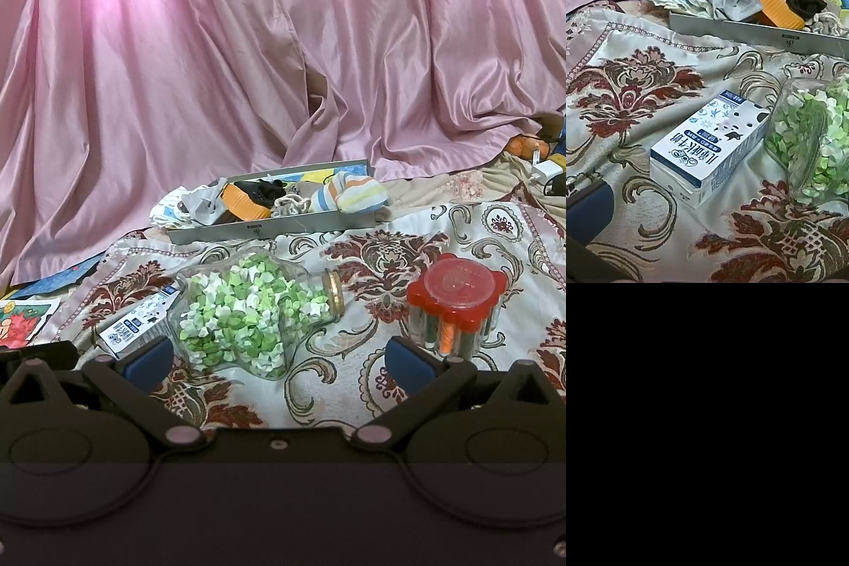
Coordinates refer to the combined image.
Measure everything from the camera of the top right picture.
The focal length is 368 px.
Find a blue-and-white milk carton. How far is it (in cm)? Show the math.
Position in the image: (709, 145)
Edge pixels: (689, 117), (736, 166)
Apparent size = √((736 − 689)² + (166 − 117)²) = 68 px
True size ≈ 5.9 cm
Depth = focal length × true size ÷ apparent size = 368 × 5.9 ÷ 68 = 31.9 cm
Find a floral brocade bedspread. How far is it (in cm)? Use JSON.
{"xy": [610, 101], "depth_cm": 35.3}
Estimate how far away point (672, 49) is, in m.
0.464
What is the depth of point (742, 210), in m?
0.273
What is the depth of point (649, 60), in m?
0.437
